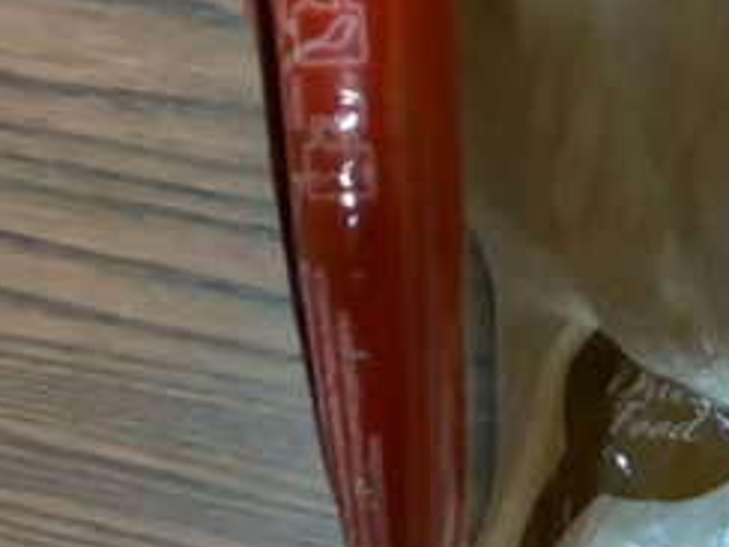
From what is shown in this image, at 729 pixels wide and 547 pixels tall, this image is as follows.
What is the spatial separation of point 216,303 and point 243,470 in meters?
0.03

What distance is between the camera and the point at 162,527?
0.503 ft

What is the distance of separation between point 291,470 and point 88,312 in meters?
0.04

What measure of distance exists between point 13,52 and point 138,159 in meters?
0.02

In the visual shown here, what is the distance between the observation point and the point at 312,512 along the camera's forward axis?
0.14 metres

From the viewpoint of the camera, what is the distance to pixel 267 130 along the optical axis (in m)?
0.10

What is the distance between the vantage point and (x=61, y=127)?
11.5 centimetres

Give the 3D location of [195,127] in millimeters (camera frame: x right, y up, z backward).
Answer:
(-18, 16, -110)

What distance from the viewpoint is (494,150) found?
9.6 cm

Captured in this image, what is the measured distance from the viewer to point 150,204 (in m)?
0.12

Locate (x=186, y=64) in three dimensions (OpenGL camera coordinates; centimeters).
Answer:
(-1.9, 2.2, -10.6)

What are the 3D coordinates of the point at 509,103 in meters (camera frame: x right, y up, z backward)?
(0.014, 0.016, -0.093)

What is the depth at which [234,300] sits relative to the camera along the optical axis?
0.12 meters

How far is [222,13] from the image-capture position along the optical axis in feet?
0.33

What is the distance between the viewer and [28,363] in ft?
0.46
